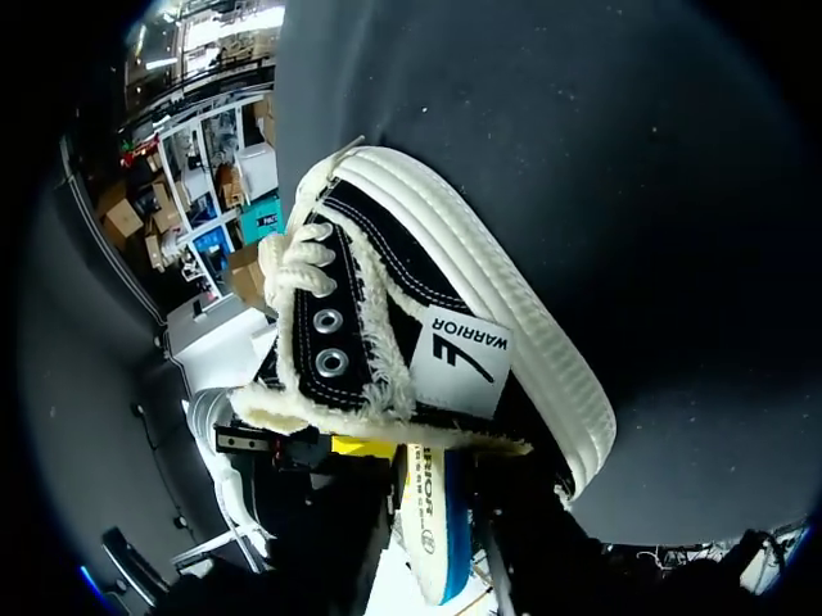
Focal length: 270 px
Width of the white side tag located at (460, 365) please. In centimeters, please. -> 3.2 cm
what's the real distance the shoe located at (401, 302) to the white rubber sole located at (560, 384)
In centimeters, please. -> 6.8 cm
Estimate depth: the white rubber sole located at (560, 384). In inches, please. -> 3.5 in
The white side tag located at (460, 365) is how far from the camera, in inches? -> 3.5 in
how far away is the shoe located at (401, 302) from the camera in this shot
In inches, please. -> 4.0 in
